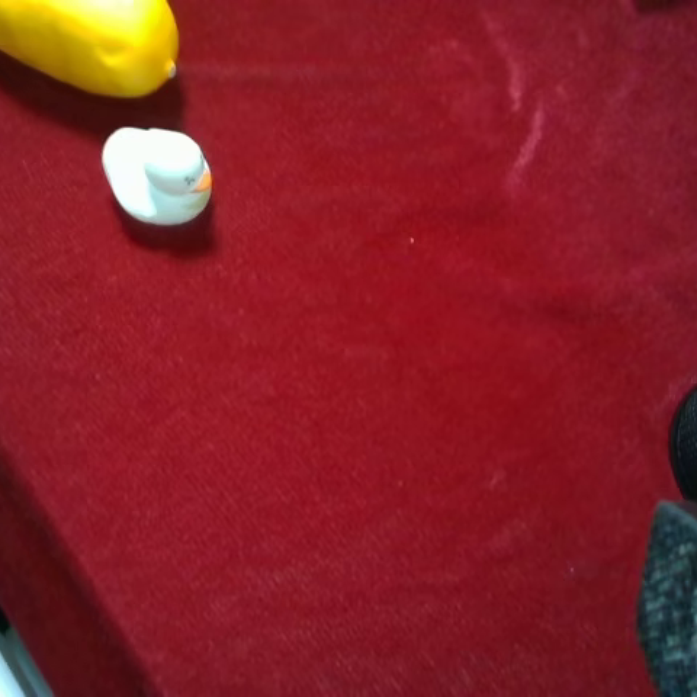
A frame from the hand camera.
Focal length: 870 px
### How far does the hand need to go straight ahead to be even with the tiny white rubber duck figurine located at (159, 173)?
28.0 centimeters

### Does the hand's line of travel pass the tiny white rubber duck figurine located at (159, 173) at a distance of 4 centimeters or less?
no

